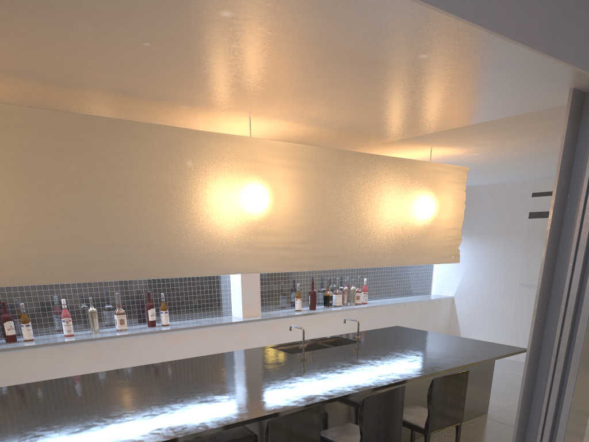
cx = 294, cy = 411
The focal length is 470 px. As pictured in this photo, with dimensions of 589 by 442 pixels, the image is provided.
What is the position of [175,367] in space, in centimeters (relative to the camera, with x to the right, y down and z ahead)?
(-48, -18, 193)

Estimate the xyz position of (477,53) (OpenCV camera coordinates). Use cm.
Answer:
(39, -76, 100)

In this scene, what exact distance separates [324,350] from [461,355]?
0.61 meters

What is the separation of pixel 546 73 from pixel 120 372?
162cm

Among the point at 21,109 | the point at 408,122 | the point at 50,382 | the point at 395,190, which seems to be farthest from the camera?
the point at 395,190

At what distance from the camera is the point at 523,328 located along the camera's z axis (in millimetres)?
3429

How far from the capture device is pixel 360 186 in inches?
71.3

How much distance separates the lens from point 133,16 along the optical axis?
0.83m

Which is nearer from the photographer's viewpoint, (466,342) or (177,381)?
(177,381)

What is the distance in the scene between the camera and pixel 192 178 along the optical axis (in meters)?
1.43

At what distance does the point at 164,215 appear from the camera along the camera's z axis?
1408 mm

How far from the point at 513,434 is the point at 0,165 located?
1647 mm

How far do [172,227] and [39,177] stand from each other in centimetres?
36

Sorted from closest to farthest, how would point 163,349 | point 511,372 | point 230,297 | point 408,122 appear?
point 408,122 → point 163,349 → point 230,297 → point 511,372

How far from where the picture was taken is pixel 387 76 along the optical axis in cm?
114

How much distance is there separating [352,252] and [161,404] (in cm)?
97

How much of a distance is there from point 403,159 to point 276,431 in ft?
4.37

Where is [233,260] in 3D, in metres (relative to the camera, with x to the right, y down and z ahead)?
(-0.20, -0.50, 1.58)

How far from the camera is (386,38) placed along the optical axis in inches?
36.5

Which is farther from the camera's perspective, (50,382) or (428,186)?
(428,186)

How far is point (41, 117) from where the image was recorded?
3.83 feet

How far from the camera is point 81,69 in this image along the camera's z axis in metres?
1.08

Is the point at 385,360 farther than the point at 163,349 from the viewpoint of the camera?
No
